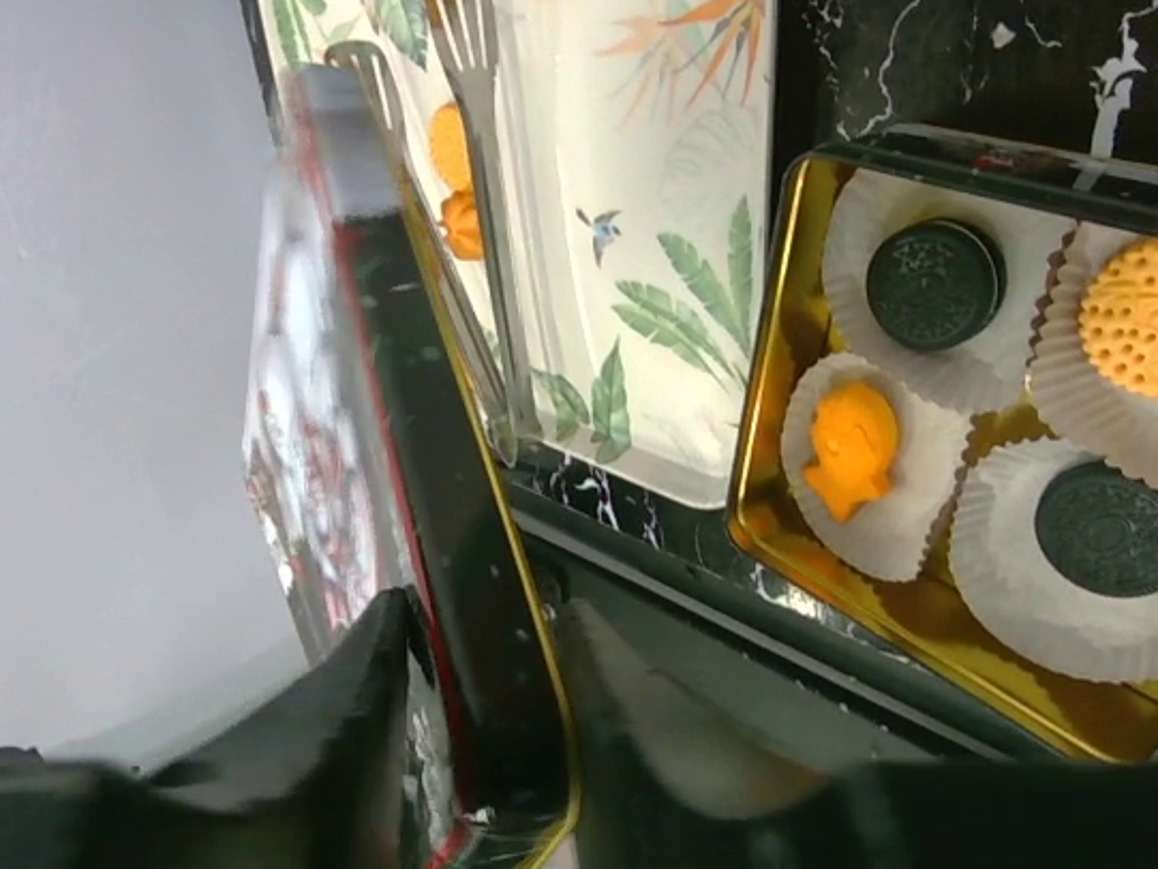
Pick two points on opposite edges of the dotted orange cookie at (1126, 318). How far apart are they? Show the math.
Actual size: about 4.2 cm
Endpoints: (1126, 249), (1126, 388)
Apparent size = 388 - 249 = 139 px
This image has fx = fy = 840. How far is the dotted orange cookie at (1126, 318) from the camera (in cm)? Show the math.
Depth = focal length * actual size / apparent size = 840 * 4.2 / 139 = 25.4 cm
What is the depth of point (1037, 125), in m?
0.261
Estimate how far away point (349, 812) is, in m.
0.062
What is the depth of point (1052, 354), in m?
0.261
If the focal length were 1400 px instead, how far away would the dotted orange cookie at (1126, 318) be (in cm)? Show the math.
Depth = focal length * actual size / apparent size = 1400 * 4.2 / 139 = 42.3 cm
